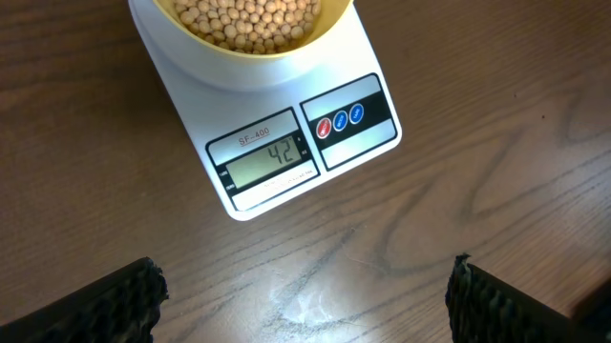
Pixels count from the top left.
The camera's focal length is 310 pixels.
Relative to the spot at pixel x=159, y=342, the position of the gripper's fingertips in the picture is higher.
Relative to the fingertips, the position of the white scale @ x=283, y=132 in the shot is higher.
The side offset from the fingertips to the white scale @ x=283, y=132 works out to 0.7 inches to the left.
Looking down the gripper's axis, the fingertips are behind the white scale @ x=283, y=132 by 5.6 inches.
